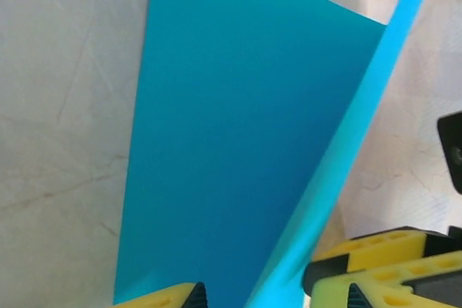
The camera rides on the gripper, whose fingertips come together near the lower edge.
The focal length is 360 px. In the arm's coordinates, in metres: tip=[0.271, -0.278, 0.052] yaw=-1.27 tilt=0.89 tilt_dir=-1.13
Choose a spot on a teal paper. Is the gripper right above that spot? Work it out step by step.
Teal paper: at (257, 105)
Spot straight below the gripper: (191, 254)
Error right in the image ≈ 0.030 m
Error up in the image ≈ 0.043 m
Image right, in the arm's axes = (cos(yaw), sin(yaw)) = (cos(-1.27), sin(-1.27)) = (0.296, -0.955)
Image up, in the arm's axes = (-sin(yaw), cos(yaw)) = (0.955, 0.296)
Move = error right × image right + error up × image up = 0.030 × (0.296, -0.955) + 0.043 × (0.955, 0.296) = (0.050, -0.016) m
New position = tip + move = (0.271, -0.278) + (0.050, -0.016) = (0.321, -0.294) m
Distance to move = √(0.050² + (-0.016)²) = 0.052 m
Lined up (within 0.02 m)? 0.052 ≥ 0.02, so no
